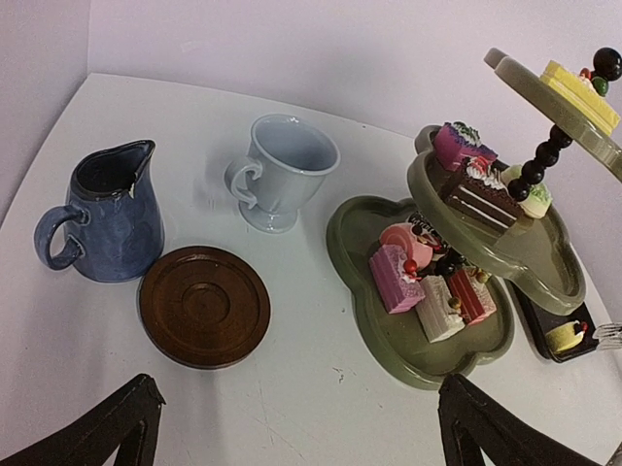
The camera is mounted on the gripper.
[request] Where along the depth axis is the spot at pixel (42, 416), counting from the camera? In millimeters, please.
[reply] 157 mm
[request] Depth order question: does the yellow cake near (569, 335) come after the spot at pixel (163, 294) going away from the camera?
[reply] yes
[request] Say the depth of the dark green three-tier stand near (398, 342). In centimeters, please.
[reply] 30.6 cm
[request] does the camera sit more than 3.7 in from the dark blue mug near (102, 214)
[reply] yes
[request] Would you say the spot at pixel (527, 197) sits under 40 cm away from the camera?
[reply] yes
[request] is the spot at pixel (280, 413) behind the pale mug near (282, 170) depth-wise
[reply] no
